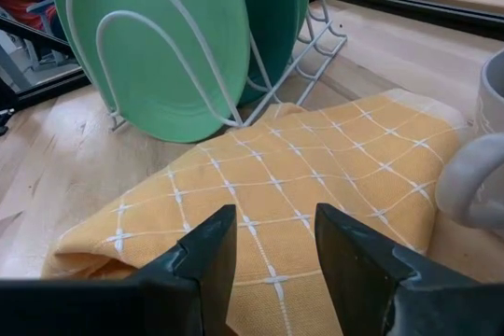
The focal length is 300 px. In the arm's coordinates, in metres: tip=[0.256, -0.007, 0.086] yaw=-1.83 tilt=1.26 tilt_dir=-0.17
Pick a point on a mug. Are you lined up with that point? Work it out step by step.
Mug: at (491, 192)
Going straight down, the gripper lands: below the image
Error right in the image ≈ 0.113 m
Error up in the image ≈ 0.047 m
Image right, in the arm's axes = (cos(yaw), sin(yaw)) = (cos(-1.83), sin(-1.83)) = (-0.256, -0.967)
Image up, in the arm's axes = (-sin(yaw), cos(yaw)) = (0.967, -0.256)
Move = error right * image right + error up * image up = 0.113 * (-0.256, -0.967) + 0.047 * (0.967, -0.256) = (0.017, -0.121) m
Target = tip + move = (0.256, -0.007) + (0.017, -0.121) = (0.273, -0.128) m
Distance to move = sqrt(0.017^2 + (-0.121)^2) = 0.122 m
Lined up (within 0.02 m)? 0.122 >= 0.02, so no
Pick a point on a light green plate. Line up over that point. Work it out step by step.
Light green plate: at (163, 107)
Going straight down, the gripper lands: below the image
Error right in the image ≈ -0.134 m
Error up in the image ≈ 0.257 m
Image right, in the arm's axes = (cos(yaw), sin(yaw)) = (cos(-1.83), sin(-1.83)) = (-0.256, -0.967)
Image up, in the arm's axes = (-sin(yaw), cos(yaw)) = (0.967, -0.256)
Move = error right * image right + error up * image up = -0.134 * (-0.256, -0.967) + 0.257 * (0.967, -0.256) = (0.283, 0.064) m
Target = tip + move = (0.256, -0.007) + (0.283, 0.064) = (0.539, 0.057) m
Distance to move = sqrt(0.283^2 + 0.064^2) = 0.290 m
Lined up already (within 0.02 m)? 0.290 >= 0.02, so no
